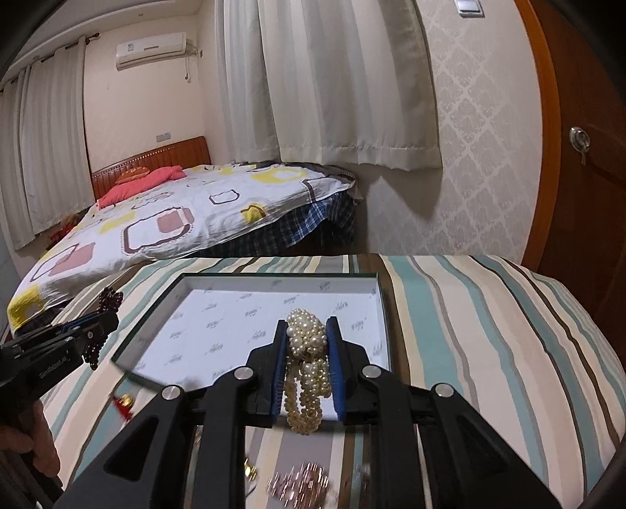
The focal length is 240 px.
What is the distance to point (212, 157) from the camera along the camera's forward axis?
7.660 ft

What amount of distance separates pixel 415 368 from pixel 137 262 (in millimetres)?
700

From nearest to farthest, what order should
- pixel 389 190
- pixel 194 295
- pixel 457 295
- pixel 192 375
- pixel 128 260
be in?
pixel 192 375 < pixel 457 295 < pixel 194 295 < pixel 128 260 < pixel 389 190

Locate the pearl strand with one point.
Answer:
(308, 369)

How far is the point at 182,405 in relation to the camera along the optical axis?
6.0cm

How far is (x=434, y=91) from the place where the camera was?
0.51 meters

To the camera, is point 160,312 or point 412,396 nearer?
point 412,396

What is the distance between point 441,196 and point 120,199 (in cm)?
224.0

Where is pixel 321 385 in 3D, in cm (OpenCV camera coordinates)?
(0.7, 5.3, 10.0)

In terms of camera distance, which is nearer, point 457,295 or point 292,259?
point 457,295

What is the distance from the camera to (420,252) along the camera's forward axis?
849 mm

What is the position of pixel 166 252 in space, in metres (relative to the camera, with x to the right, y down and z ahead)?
(-0.405, -0.047, 0.614)

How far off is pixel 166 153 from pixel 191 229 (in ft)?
6.93

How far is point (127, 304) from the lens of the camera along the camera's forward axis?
0.37 meters

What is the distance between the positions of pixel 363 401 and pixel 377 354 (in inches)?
7.72

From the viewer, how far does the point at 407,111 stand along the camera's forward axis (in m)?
0.55

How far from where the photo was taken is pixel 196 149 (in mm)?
2260

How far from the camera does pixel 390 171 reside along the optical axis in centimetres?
80.1
